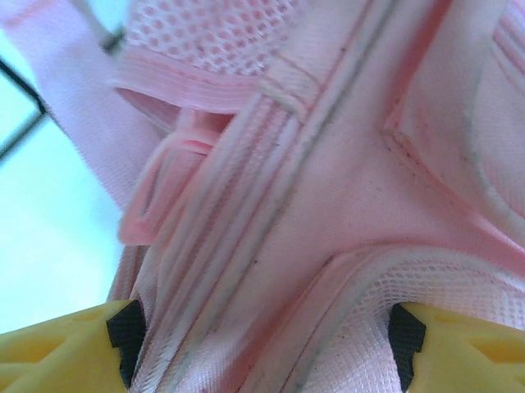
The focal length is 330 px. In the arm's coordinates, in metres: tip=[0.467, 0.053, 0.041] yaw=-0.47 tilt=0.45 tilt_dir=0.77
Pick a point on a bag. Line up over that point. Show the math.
Bag: at (358, 190)
Spot straight below the gripper: (265, 316)
Error right in the picture ~ 0.026 m
Error up in the picture ~ 0.037 m
Picture right, in the arm's axes = (cos(yaw), sin(yaw)) = (cos(-0.47), sin(-0.47)) = (0.892, -0.453)
Picture up, in the arm's axes = (-sin(yaw), cos(yaw)) = (0.453, 0.892)
Move = error right * picture right + error up * picture up = 0.026 * (0.892, -0.453) + 0.037 * (0.453, 0.892) = (0.040, 0.021) m
New position = tip + move = (0.467, 0.053) + (0.040, 0.021) = (0.507, 0.074) m
Length of the move = sqrt(0.040**2 + 0.021**2) = 0.045 m
Lined up before the move (within 0.02 m)? 0.045 >= 0.02, so no
